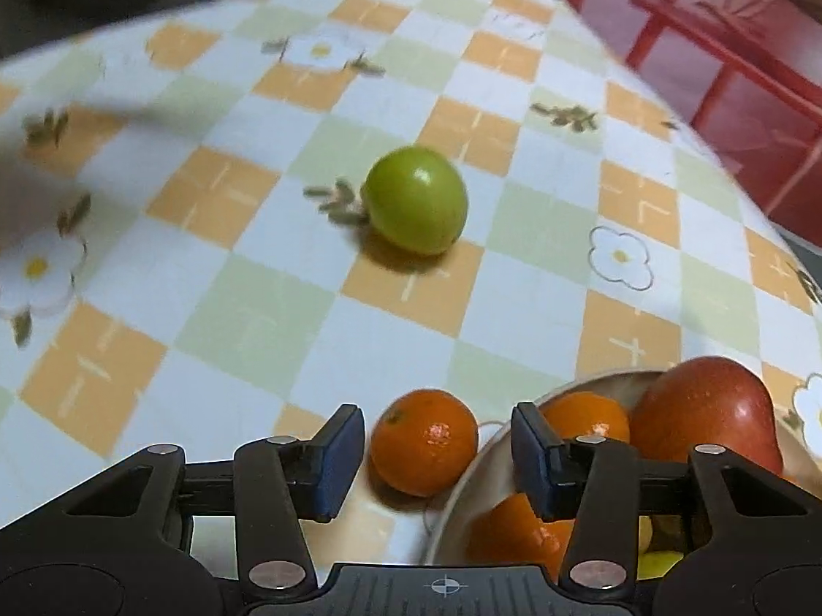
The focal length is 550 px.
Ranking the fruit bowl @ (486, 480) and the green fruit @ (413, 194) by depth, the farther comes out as the green fruit.
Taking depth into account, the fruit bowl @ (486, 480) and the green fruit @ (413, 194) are one hundred twenty millimetres apart.
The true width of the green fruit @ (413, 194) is forty-seven millimetres.
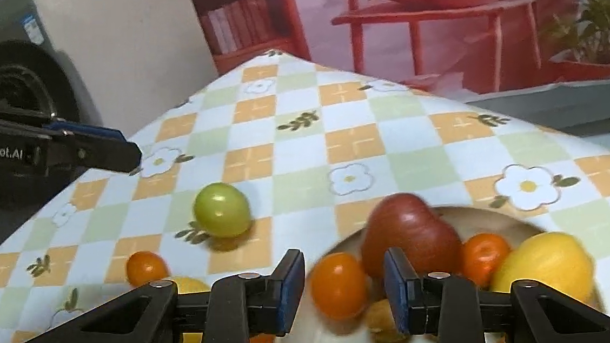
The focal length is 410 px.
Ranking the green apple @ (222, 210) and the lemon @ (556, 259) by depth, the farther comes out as the green apple.
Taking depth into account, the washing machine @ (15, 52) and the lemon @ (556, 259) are one thousand two hundred seventy millimetres apart.
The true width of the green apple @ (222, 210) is forty-nine millimetres.
